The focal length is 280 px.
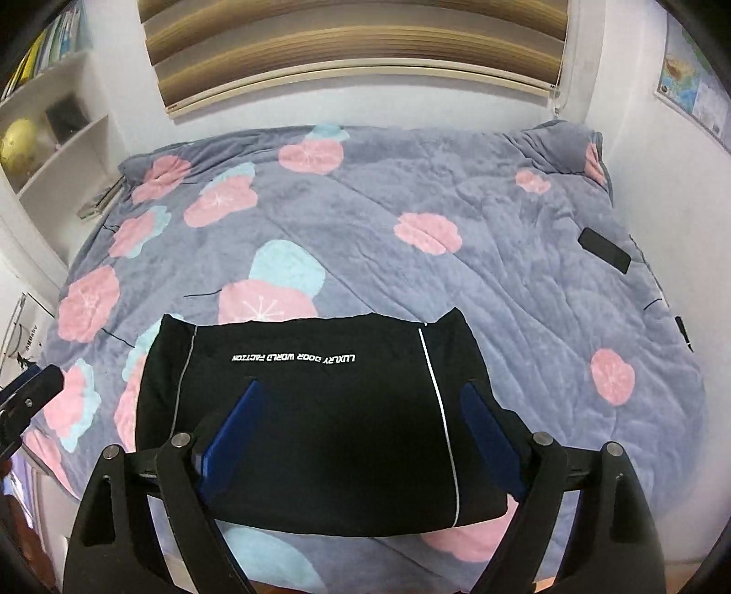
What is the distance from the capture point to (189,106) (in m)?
0.651

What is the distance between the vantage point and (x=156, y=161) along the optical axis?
77.2cm

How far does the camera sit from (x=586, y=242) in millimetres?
536

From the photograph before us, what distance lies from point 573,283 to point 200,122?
1.248 metres

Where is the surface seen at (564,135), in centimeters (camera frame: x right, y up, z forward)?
(61.4, 51.9, 58.3)

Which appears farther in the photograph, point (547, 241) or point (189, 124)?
point (189, 124)

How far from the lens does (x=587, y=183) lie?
1.968 feet

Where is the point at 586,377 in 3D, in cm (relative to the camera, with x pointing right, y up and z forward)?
(39.7, -13.2, 37.4)

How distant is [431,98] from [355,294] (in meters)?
0.734

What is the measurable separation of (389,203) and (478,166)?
32.4 centimetres

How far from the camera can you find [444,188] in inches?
25.90

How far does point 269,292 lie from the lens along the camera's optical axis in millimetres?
514

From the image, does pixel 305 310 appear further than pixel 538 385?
Yes

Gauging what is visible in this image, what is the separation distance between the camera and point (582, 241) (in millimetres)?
539

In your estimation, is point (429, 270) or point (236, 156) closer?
point (429, 270)

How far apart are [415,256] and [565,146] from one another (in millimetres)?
645

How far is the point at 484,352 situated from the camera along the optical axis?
0.425 meters

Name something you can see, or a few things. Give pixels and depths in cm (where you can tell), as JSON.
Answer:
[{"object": "black phone", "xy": [603, 250], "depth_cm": 51.1}, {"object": "striped blind", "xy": [357, 50]}]
